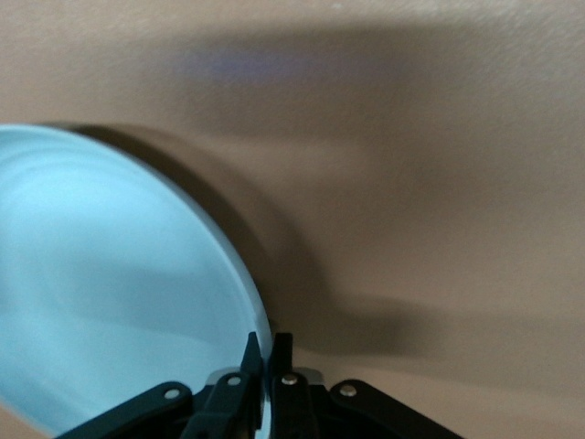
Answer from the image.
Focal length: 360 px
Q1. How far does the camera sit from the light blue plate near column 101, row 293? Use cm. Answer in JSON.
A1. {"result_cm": 17.7}

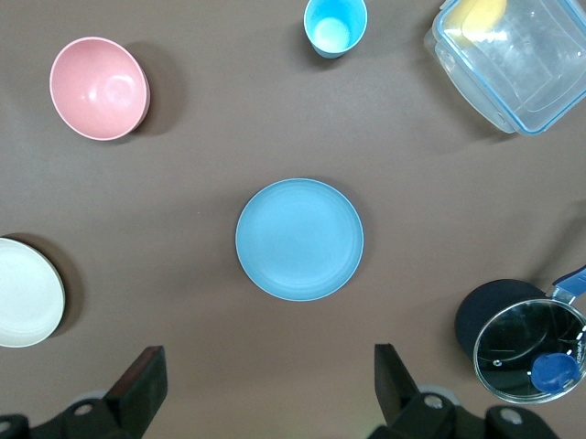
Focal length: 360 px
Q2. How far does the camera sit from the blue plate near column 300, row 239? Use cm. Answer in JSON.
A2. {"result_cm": 57.2}

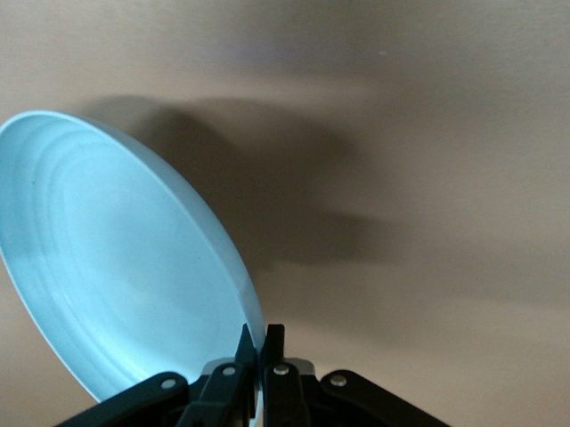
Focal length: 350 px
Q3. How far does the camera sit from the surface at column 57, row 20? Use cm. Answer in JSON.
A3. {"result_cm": 18.7}

